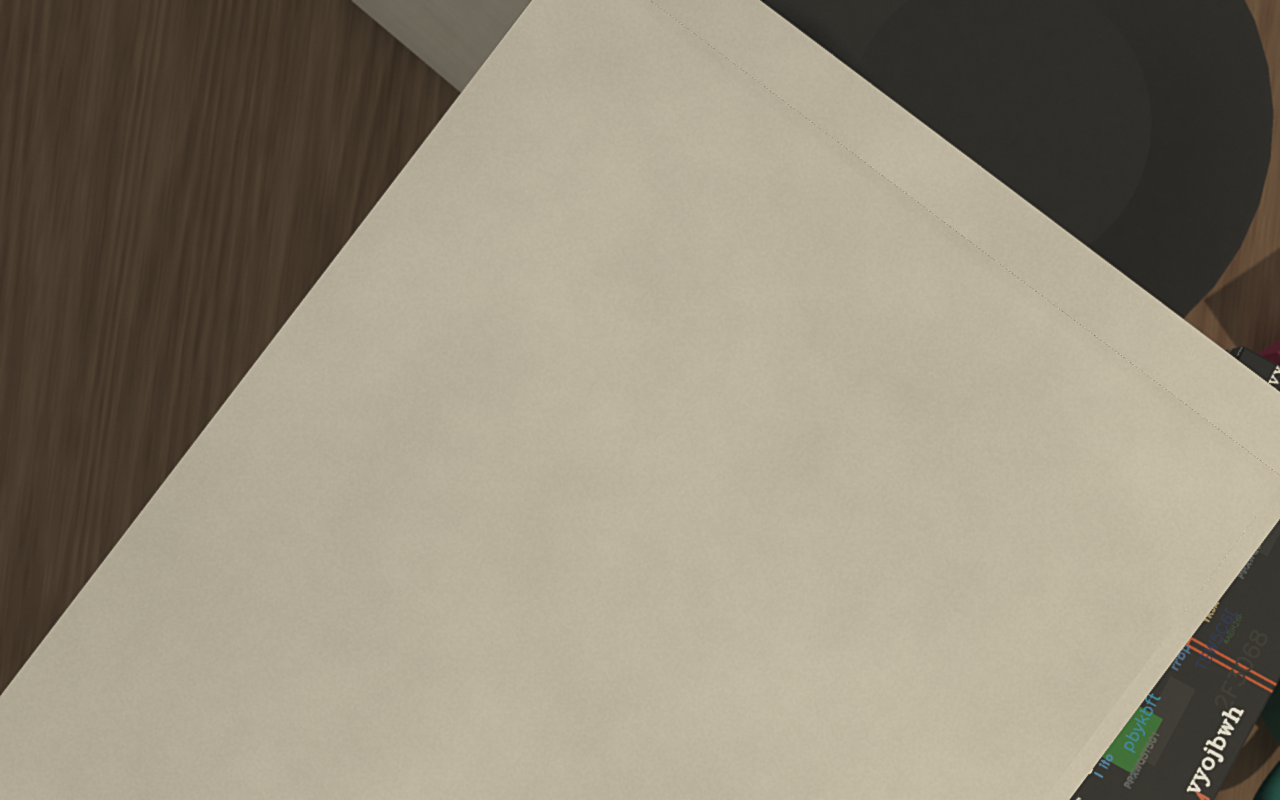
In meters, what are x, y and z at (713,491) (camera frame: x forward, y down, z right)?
(0.547, 0.018, 0.015)

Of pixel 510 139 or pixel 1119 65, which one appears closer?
pixel 510 139

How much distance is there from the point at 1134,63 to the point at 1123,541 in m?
0.660

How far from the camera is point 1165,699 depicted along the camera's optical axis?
87.1 centimetres

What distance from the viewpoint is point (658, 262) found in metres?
0.549

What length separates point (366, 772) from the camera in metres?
0.545

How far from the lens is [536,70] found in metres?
0.550

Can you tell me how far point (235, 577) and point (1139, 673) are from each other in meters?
0.179

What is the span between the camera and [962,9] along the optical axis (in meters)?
1.176

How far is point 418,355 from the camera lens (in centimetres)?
54.8

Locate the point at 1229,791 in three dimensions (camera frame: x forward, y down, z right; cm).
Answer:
(116.8, 16.5, 24.9)

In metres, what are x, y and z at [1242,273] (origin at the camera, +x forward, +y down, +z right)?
(1.176, -0.054, 0.256)

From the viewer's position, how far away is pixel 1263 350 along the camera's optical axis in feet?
3.850

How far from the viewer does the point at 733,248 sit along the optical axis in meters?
0.549

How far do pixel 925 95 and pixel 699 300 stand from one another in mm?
644

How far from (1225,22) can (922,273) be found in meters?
0.655

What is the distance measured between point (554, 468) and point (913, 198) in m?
0.089

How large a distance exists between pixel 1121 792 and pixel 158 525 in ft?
1.370

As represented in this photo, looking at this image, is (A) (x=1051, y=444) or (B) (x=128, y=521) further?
(B) (x=128, y=521)

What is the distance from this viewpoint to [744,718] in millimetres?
546
